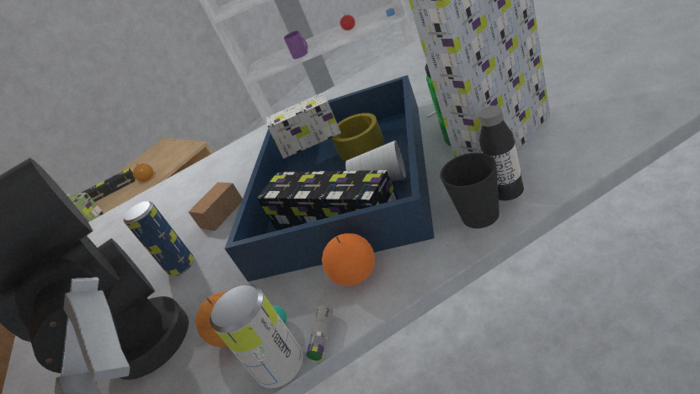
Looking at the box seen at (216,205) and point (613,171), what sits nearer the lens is point (613,171).
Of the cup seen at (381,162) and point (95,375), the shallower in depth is point (95,375).
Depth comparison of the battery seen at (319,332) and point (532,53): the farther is point (532,53).
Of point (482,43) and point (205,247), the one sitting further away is point (205,247).
